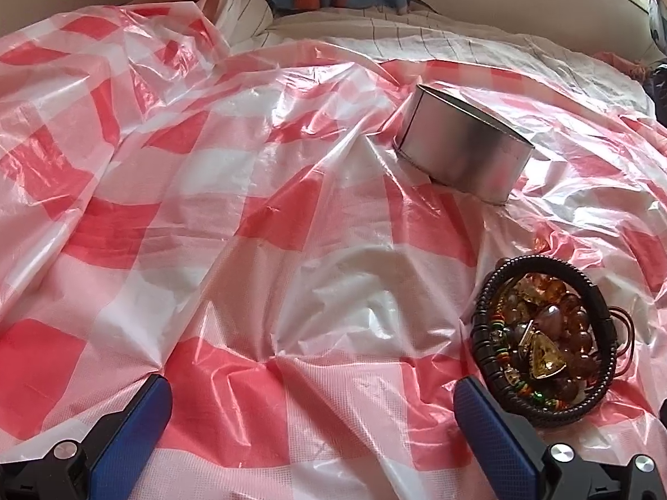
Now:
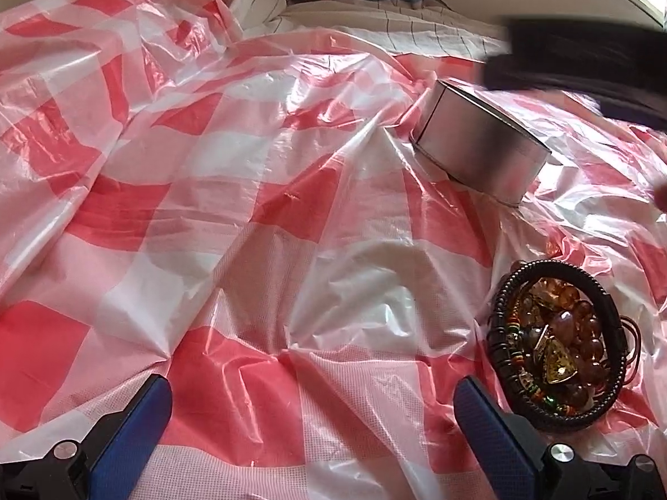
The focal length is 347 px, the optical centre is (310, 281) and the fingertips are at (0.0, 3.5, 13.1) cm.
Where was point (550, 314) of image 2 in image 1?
[537, 309]
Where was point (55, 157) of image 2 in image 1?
[49, 182]
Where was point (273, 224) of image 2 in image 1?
[256, 237]
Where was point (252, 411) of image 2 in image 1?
[239, 415]
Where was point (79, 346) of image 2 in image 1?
[76, 359]
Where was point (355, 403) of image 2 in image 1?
[337, 405]
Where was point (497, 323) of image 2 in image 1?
[479, 321]
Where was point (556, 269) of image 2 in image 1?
[542, 264]
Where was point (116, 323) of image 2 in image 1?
[111, 337]
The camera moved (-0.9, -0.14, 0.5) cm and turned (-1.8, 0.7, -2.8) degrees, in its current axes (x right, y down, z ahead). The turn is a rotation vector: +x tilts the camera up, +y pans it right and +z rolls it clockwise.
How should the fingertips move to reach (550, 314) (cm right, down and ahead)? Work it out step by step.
Match in image 1: (537, 309)
Lens distortion: too large to triangulate
Estimated depth ≈ 13.5 cm
Right of the camera ≈ 11.4 cm
Down from the camera ≈ 1.6 cm
Offset = (right, down, depth) − fingertips = (11.4, 1.6, 13.5) − (0.0, 3.5, 13.1) = (11.4, -1.9, 0.4) cm
Between the fingers? no
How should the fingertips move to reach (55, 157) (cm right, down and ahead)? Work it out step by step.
Match in image 1: (49, 182)
Lens distortion: too large to triangulate
Estimated depth ≈ 14.7 cm
Right of the camera ≈ -14.3 cm
Down from the camera ≈ -7.0 cm
Offset = (right, down, depth) − fingertips = (-14.3, -7.0, 14.7) − (0.0, 3.5, 13.1) = (-14.3, -10.5, 1.6) cm
Between the fingers? no
